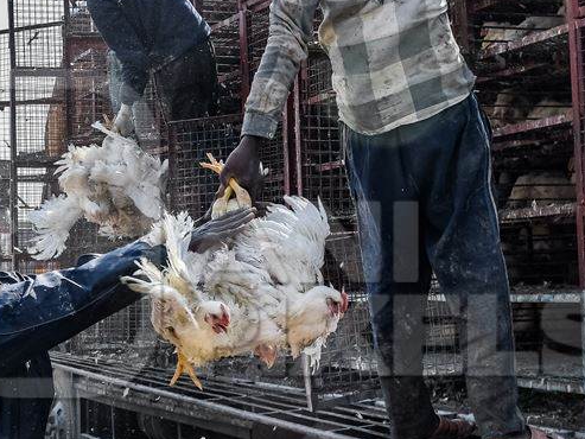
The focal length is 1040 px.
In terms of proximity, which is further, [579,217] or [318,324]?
[579,217]

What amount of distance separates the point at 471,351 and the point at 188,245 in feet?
3.99

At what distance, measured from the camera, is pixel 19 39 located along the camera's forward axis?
11997mm

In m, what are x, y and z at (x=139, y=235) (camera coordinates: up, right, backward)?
(-0.11, -1.05, -7.09)

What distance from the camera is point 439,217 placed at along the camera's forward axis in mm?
4050

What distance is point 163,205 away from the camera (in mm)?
7109

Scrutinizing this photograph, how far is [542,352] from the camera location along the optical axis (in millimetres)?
5474

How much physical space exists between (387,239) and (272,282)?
0.64 meters

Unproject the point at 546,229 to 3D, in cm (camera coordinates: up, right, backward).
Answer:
(-6, 149, -628)

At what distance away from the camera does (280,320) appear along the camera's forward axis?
370 centimetres

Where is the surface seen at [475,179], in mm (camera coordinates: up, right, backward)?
(148, 679, -3956)

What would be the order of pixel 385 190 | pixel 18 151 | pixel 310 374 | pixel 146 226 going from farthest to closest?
1. pixel 18 151
2. pixel 146 226
3. pixel 310 374
4. pixel 385 190

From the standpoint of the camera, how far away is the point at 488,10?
6281 mm

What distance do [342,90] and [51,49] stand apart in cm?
838

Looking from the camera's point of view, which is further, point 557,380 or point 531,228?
point 531,228

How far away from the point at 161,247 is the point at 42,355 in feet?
1.90

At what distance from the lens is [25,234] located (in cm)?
1160

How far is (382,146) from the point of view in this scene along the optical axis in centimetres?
412

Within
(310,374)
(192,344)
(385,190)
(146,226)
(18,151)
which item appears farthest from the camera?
(18,151)

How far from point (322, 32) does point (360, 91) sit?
38cm

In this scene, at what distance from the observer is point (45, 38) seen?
39.0 ft

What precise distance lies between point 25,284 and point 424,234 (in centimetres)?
163

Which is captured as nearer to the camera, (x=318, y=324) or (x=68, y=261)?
(x=318, y=324)
